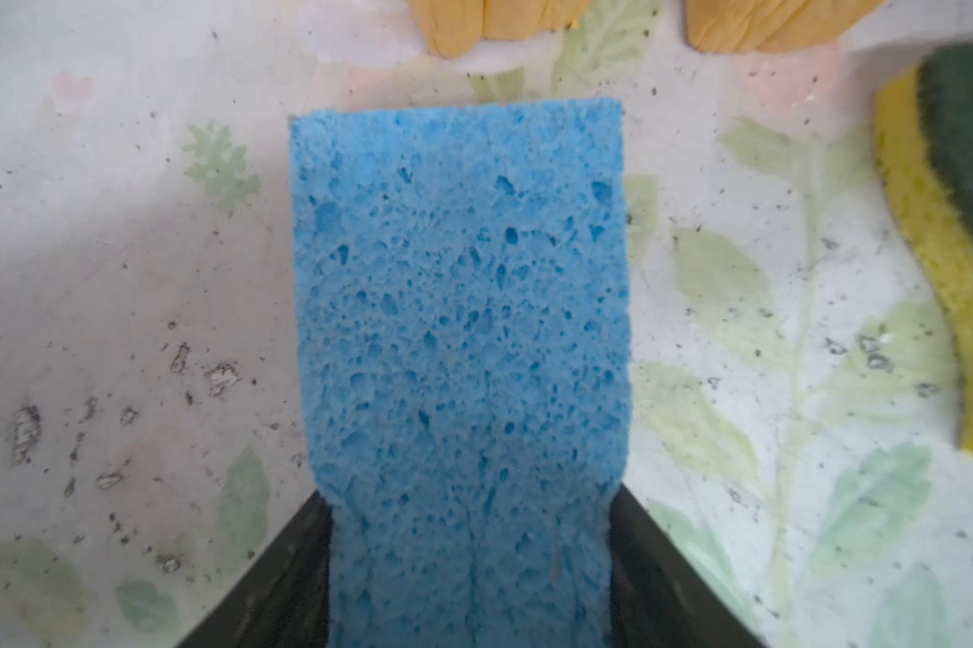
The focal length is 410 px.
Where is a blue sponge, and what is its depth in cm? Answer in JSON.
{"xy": [458, 299], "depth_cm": 8.5}
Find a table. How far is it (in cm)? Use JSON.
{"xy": [94, 237], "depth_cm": 14.4}
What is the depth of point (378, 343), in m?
0.085
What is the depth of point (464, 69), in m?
0.144
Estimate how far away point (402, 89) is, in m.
0.144
